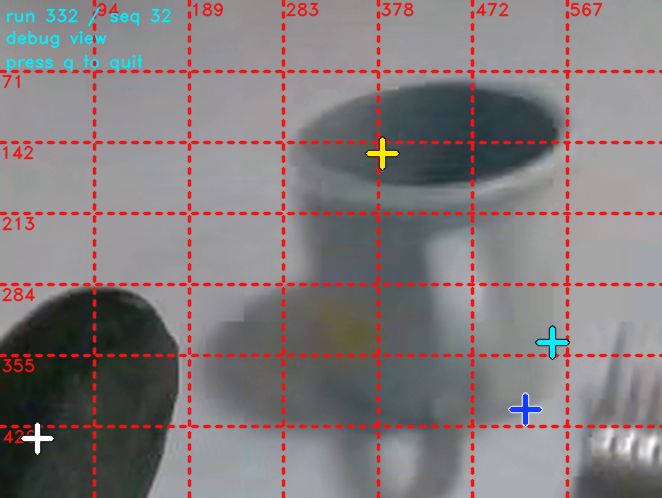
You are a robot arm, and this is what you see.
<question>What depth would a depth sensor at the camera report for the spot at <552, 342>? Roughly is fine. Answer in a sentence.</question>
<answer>From where the picture was taken, the spot at <552, 342> is about 287 millimeters away.</answer>
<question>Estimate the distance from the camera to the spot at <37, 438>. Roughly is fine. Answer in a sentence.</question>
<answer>The camera sees the spot at <37, 438> at a depth of 72 millimeters.</answer>
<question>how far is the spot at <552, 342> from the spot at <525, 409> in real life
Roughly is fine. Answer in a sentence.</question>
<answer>The distance separating the spot at <525, 409> and the spot at <552, 342> is roughly 22 millimeters.</answer>
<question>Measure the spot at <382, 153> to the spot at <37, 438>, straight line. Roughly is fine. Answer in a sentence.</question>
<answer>The distance from the spot at <382, 153> to the spot at <37, 438> is 240 millimeters.</answer>
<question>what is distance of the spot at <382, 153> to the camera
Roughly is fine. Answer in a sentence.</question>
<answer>In this image, the depth of the spot at <382, 153> is roughly 305 millimeters.</answer>
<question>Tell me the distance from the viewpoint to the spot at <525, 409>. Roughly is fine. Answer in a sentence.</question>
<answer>The spot at <525, 409> appears at a camera distance of 280 millimeters.</answer>
